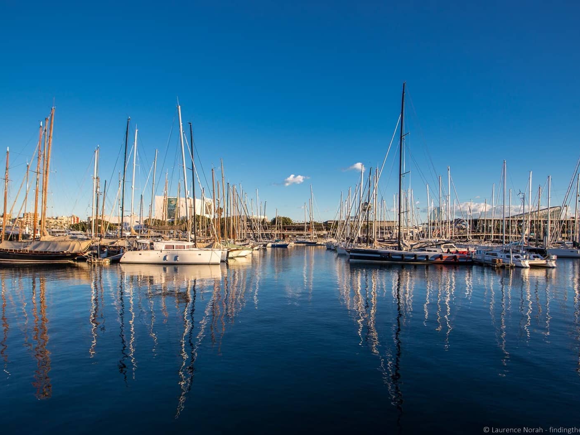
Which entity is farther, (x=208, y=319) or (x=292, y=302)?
(x=292, y=302)

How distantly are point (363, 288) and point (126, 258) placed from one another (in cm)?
3220

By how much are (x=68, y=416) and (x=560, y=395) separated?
534 inches

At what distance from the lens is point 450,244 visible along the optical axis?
53.6 metres

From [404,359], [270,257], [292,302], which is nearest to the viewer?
[404,359]

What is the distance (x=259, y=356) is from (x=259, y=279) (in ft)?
69.1

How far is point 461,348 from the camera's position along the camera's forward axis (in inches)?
546

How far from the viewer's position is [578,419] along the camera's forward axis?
8750 millimetres

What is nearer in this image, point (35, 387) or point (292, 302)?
point (35, 387)

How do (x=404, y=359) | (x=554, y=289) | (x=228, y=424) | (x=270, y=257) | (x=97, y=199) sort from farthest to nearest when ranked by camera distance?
1. (x=270, y=257)
2. (x=97, y=199)
3. (x=554, y=289)
4. (x=404, y=359)
5. (x=228, y=424)

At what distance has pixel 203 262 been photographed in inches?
1786

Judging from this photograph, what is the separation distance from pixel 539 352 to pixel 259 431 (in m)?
11.6

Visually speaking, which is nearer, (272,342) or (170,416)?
(170,416)

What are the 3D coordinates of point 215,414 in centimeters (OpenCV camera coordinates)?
(-194, 515, 907)

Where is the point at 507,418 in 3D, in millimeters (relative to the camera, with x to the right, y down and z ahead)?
(5573, 5166, 8811)

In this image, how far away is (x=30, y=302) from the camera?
865 inches

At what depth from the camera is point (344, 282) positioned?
32746mm

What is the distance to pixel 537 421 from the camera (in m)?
8.70

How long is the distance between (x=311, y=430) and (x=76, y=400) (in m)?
6.54

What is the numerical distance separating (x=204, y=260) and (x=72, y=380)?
114 ft

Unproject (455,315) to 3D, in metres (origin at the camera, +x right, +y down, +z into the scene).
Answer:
(9.33, 5.58, 19.45)

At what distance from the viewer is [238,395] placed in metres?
10.1

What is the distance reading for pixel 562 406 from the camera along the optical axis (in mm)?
9389
